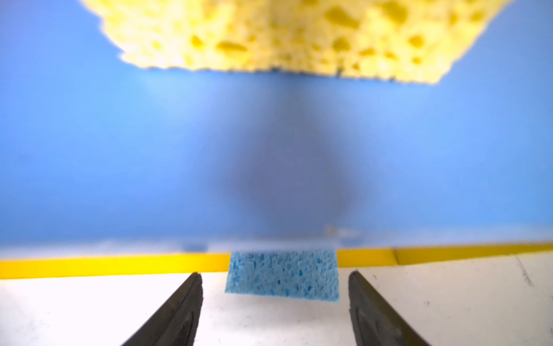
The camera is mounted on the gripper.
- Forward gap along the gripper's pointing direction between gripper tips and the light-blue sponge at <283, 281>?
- around 0.023 m
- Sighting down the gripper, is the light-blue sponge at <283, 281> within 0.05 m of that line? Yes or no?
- yes
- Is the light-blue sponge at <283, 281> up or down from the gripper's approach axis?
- down
